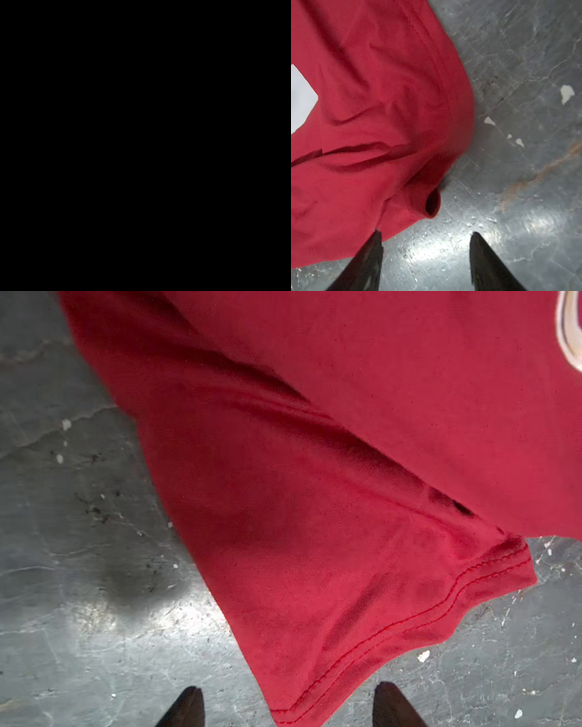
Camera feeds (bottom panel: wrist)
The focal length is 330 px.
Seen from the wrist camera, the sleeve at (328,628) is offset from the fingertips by 19mm right.
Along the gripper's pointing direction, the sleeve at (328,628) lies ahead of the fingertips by 49mm.
